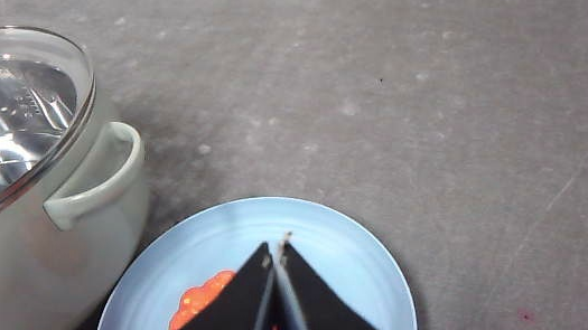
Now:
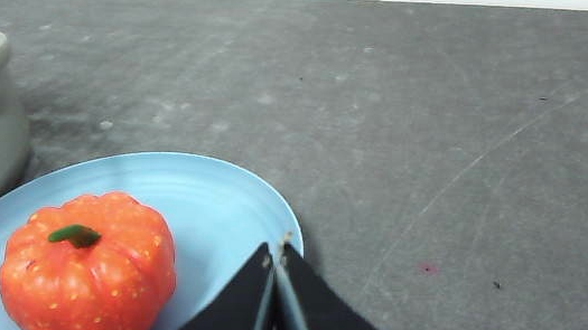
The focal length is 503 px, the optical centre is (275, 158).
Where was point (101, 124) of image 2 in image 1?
[199, 149]
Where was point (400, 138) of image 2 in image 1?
[489, 156]
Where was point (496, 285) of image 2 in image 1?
out of view
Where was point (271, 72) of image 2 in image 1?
[350, 71]
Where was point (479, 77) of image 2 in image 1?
[568, 70]
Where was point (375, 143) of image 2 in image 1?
[465, 164]
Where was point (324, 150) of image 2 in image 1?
[414, 174]
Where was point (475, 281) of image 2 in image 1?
[571, 329]
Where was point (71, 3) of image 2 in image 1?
out of view
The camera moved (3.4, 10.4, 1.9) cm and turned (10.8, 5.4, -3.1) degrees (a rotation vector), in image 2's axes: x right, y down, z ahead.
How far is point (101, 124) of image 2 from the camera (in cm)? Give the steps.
Same point in image 1: (199, 149)
Lens distortion: small
With the camera's turn undone = (199, 149) rotated by (-10.8, -5.4, 3.1) degrees = (146, 240)
Shift in y = 240 - 124 = 116 px
Pixels from centre = 240 - 158 = 82 px
Depth = (focal length * move down - pixels from centre * move ahead) / shift = (503 * 10.4 - 82 * 1.9) / 116 = (5231.2 - 155.8) / 116 = 5075.4 / 116 = 43.8 cm
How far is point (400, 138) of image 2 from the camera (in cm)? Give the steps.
Same point in image 1: (489, 156)
Lens distortion: small
With the camera's turn undone = (489, 156) rotated by (-10.8, -5.4, 3.1) degrees = (436, 261)
Shift in y = 261 - 138 = 123 px
Pixels from centre = 261 - 158 = 103 px
Depth = (focal length * move down - pixels from centre * move ahead) / shift = (503 * 10.4 - 103 * 1.9) / 123 = (5231.2 - 195.7) / 123 = 5035.5 / 123 = 40.9 cm
